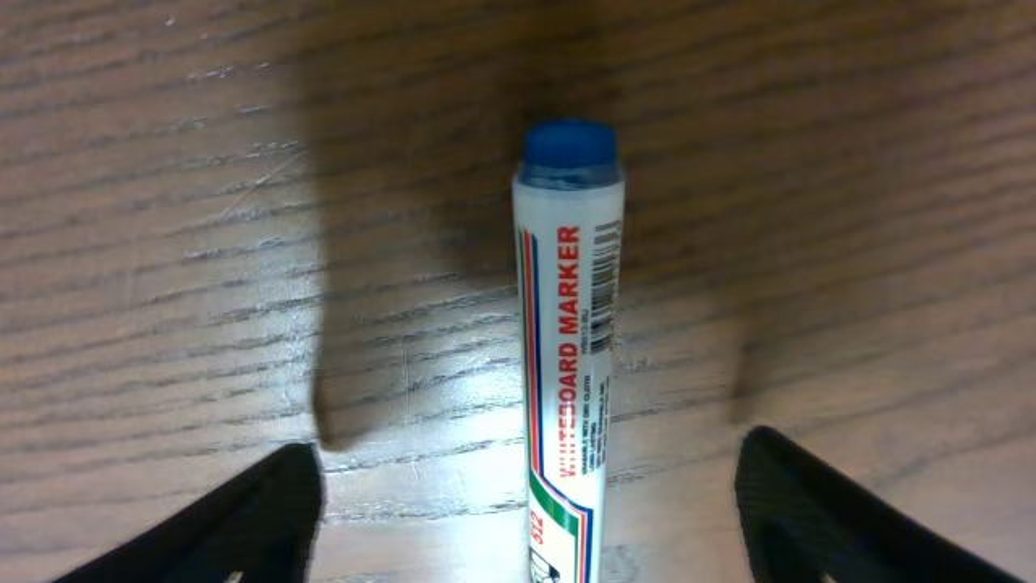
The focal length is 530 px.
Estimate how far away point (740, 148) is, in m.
0.083
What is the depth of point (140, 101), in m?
0.079
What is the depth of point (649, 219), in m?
0.087
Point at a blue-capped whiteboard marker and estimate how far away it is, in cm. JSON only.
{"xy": [570, 188], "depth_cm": 6.9}
